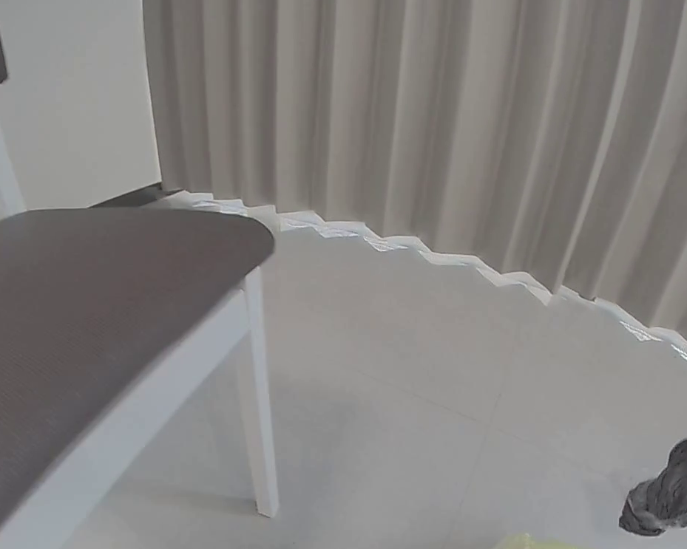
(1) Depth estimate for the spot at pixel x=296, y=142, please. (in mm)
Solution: Depth: 1525 mm.
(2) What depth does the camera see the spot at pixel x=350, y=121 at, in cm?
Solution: I'd estimate 141.1 cm.
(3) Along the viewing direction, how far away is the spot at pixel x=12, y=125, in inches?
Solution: 46.6 in, roughly.
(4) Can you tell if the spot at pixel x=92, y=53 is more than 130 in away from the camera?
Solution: no
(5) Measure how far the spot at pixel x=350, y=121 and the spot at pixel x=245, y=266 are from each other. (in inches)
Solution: 50.0 in
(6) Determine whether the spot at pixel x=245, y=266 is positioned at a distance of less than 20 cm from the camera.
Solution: no
